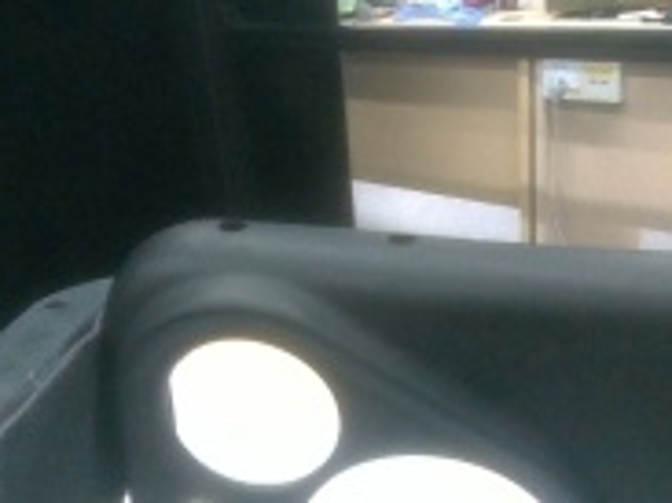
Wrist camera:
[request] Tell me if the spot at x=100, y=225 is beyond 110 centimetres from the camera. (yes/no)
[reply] yes
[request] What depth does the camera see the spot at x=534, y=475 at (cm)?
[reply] ~8.1 centimetres
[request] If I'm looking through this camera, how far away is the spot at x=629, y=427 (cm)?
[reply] ~8.0 centimetres
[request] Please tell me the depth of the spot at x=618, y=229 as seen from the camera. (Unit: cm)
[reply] ~168.7 centimetres
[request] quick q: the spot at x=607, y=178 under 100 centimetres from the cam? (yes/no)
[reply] no
